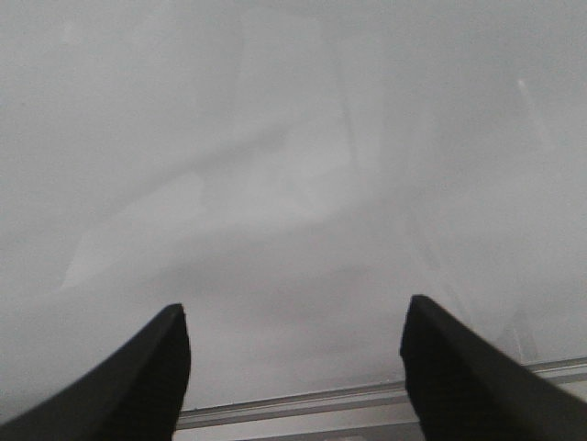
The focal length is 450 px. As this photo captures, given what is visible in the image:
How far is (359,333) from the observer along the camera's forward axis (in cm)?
25.0

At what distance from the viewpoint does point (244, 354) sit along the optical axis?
0.879 ft

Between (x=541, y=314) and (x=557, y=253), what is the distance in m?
0.035

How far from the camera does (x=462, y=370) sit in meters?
0.083

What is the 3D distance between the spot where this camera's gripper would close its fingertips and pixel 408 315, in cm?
2.8

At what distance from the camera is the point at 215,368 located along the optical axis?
27.6 centimetres

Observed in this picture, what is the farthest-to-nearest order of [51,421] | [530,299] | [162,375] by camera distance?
[530,299], [162,375], [51,421]

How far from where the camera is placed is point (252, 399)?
0.286 metres

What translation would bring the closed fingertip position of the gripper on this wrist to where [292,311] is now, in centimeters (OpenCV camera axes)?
(-0.4, 2.5, 13.5)

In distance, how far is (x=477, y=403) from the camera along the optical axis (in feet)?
0.251

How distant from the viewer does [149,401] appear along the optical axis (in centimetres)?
8.8

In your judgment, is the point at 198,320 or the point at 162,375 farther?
the point at 198,320

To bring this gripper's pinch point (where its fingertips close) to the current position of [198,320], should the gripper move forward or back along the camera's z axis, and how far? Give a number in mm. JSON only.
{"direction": "forward", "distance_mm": 148}

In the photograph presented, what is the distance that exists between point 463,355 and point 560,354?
0.628 ft

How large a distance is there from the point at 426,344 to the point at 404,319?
148 millimetres

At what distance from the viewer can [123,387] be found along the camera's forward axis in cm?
7.7

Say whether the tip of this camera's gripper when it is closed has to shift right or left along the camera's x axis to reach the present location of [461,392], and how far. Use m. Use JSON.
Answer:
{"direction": "right", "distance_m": 0.030}

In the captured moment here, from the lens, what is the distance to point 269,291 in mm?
250

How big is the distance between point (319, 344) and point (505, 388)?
7.50 inches

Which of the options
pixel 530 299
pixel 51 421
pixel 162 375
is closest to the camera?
pixel 51 421

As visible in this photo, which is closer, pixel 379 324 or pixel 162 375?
pixel 162 375

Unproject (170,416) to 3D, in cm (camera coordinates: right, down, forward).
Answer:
(-2.8, 4.6, 10.0)

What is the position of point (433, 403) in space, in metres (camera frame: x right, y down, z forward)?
(0.029, 0.041, 0.098)

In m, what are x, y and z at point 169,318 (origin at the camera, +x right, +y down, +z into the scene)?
(-0.029, 0.025, 0.104)

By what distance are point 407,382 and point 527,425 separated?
0.053 meters

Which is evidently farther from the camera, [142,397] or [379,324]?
[379,324]
